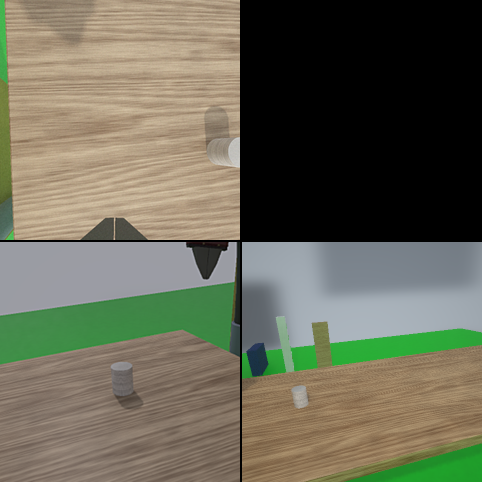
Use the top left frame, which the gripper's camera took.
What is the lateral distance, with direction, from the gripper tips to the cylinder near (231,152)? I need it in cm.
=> right by 16.0
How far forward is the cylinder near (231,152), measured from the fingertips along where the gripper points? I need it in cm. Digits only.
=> 17.3
